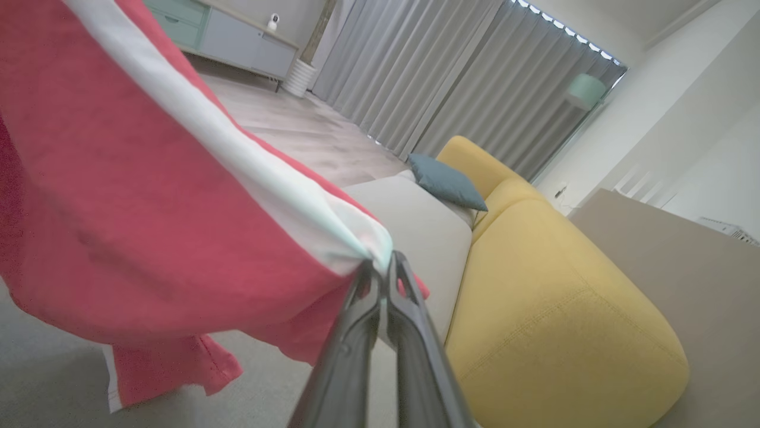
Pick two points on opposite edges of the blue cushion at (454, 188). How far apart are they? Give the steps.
Actual span: about 59.2 cm
Opposite edges: (406, 161), (487, 207)
Span in pixels = sqrt((487 - 406)^2 + (207 - 161)^2) = 93 px
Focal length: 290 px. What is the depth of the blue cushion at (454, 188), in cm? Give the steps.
Distance from the camera = focal length * actual span / span in pixels = 290 * 59.2 / 93 = 184.6 cm
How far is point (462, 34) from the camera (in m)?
3.292
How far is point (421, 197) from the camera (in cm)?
148.6
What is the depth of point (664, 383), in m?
0.461
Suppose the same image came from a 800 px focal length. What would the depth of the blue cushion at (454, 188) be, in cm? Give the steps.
Distance from the camera = focal length * actual span / span in pixels = 800 * 59.2 / 93 = 509.2 cm
